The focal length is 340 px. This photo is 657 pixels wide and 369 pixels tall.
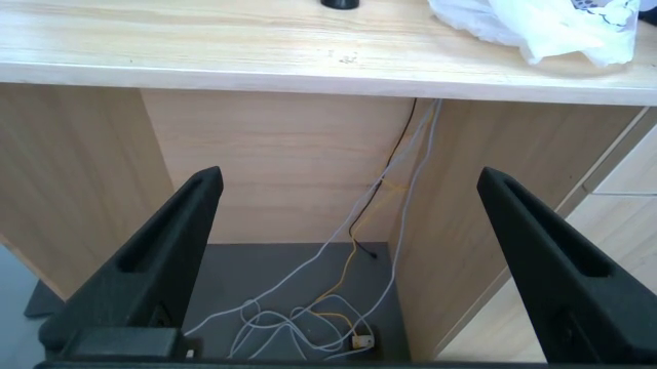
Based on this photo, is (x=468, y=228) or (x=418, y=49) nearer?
(x=418, y=49)

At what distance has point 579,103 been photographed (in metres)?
0.316

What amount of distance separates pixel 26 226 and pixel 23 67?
37.5 centimetres

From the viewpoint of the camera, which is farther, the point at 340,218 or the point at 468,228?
the point at 340,218

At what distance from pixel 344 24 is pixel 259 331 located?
99.1 cm

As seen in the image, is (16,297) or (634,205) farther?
(16,297)

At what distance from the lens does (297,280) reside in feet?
3.952

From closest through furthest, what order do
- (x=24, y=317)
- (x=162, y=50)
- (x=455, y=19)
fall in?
(x=162, y=50), (x=455, y=19), (x=24, y=317)

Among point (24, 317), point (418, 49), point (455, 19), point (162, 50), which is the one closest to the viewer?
point (162, 50)

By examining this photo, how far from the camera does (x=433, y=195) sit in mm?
894

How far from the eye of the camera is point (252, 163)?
1000mm

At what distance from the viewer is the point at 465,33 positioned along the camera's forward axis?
397 millimetres

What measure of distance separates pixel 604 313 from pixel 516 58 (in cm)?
35.7

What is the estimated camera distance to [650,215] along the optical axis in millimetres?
514

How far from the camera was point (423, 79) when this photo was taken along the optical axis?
296 millimetres

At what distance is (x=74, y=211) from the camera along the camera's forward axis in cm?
60.9

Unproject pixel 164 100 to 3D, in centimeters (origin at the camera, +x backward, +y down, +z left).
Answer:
(-83.2, -22.9, 40.4)

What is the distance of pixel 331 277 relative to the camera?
1.218 meters

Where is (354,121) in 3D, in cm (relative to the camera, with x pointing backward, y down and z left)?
(-90.9, -19.2, -7.7)

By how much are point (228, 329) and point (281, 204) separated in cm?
44.2

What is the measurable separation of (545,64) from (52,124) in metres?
0.696

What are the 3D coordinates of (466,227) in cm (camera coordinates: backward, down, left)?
(-73.7, 7.7, -31.1)

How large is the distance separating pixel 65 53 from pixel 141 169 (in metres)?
0.599
